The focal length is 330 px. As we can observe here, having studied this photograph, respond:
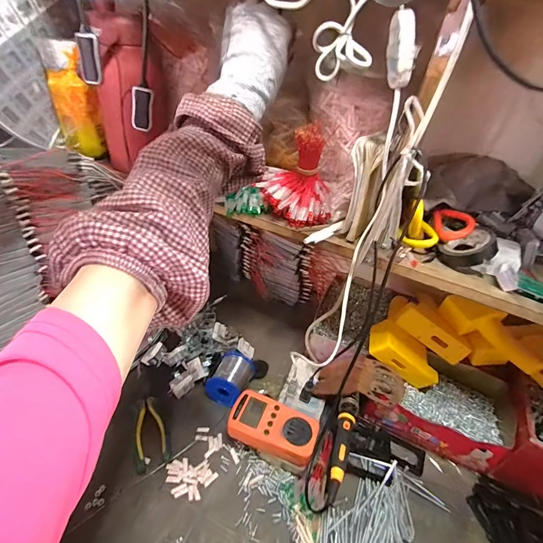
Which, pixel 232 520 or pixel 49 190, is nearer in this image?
pixel 232 520

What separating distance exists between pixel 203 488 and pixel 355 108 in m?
0.551

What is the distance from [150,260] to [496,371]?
616 millimetres

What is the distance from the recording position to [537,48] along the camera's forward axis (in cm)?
43.9

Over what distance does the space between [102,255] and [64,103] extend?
1.462 feet

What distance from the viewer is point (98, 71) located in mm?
414

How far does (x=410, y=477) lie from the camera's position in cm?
49.4

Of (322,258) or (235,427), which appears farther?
(322,258)

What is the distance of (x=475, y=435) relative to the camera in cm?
50.9

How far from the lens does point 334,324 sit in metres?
0.657

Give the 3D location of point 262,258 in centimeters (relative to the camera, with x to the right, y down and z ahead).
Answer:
(-2.0, -3.0, 74.4)

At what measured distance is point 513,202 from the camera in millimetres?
463

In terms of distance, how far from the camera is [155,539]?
0.407 m

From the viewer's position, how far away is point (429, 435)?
0.511 metres

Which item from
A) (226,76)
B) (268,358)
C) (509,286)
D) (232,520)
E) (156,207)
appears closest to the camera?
(156,207)

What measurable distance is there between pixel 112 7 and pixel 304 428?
647mm

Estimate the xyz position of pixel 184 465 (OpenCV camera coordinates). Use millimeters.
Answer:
(-127, 282, 477)

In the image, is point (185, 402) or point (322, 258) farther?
point (322, 258)

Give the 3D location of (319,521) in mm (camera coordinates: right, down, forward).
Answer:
(64, 333, 435)

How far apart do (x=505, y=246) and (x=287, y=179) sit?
29.9 cm

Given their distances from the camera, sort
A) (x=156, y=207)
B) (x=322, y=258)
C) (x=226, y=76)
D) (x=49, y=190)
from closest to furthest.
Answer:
(x=156, y=207)
(x=226, y=76)
(x=49, y=190)
(x=322, y=258)

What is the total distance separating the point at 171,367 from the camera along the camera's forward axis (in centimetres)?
59.0

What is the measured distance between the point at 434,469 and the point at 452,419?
0.083 m
